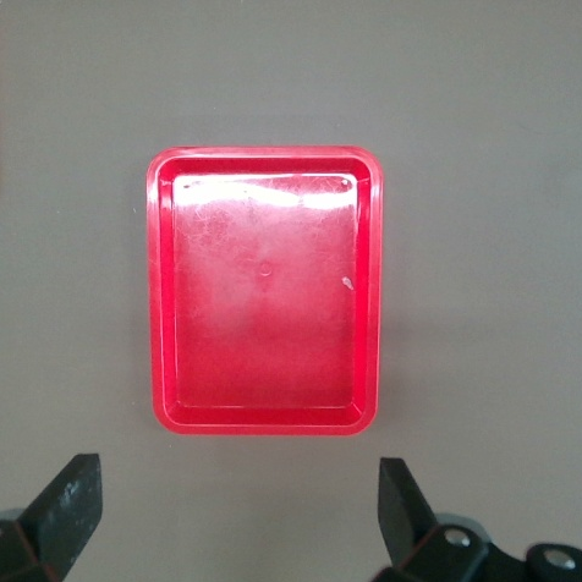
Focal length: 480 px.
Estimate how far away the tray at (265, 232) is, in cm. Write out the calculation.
True size ≈ 33.3 cm
Edge pixels: (264, 147), (264, 433)
Size in pixels = 433 - 147 = 286 px
Depth = focal length · true size / size in pixels = 480 · 33.3 / 286 = 55.9 cm
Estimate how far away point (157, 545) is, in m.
0.612
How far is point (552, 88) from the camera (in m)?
0.542
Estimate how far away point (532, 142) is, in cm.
54.9
